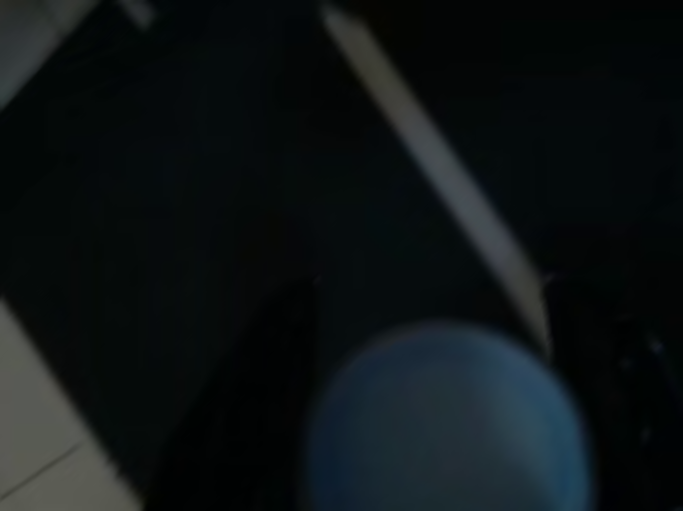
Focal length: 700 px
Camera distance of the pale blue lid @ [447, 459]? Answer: 7.5 centimeters.
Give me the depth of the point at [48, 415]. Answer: 85.9 centimeters.
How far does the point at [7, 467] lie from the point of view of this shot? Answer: 92.3 centimeters.
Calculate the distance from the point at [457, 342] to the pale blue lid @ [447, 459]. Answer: 1.5 centimeters.
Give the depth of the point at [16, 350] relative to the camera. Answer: 86.1 centimeters.
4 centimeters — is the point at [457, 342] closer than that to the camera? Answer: No.
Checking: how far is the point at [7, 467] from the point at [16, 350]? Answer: 17.2 centimeters.
